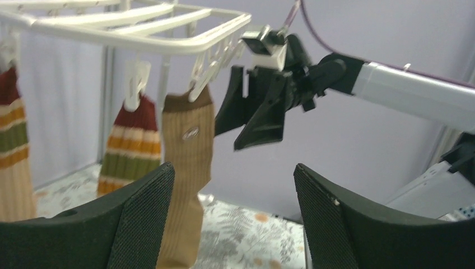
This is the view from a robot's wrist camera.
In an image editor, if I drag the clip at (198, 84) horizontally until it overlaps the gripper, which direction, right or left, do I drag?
right
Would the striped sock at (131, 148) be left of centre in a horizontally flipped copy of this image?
no
